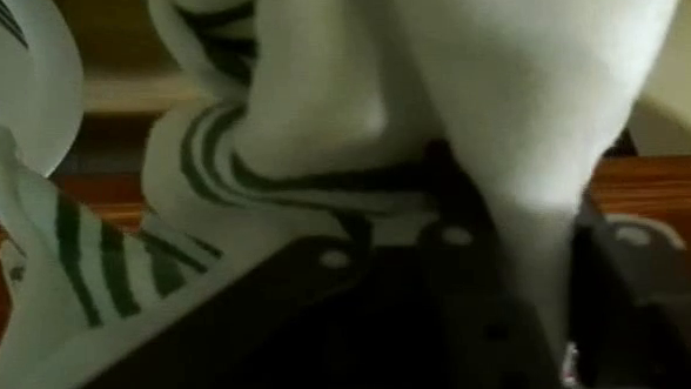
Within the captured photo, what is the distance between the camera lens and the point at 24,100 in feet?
1.277

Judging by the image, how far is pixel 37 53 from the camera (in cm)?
34.8

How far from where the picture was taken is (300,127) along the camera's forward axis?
0.144 meters

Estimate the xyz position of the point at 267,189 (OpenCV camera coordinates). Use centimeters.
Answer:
(-1.4, -0.1, 15.7)

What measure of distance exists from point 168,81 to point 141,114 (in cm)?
4.3

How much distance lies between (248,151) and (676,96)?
2.465 ft

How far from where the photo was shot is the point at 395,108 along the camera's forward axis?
14.4 centimetres

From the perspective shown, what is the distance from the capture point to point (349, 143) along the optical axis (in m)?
0.147

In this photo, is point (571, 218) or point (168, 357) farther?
point (571, 218)

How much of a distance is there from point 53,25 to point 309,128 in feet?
0.737

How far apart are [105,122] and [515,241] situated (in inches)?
21.42

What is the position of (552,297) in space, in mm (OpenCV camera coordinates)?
(33, 16, 140)

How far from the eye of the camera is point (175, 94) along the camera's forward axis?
62.7 cm

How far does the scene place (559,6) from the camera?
0.407 ft

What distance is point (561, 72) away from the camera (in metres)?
0.127

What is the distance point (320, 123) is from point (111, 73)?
0.485 meters

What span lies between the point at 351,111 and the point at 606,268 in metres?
0.048

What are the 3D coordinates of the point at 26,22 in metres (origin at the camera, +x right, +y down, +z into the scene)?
(-0.125, -0.067, 0.330)

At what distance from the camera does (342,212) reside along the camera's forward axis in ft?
0.509
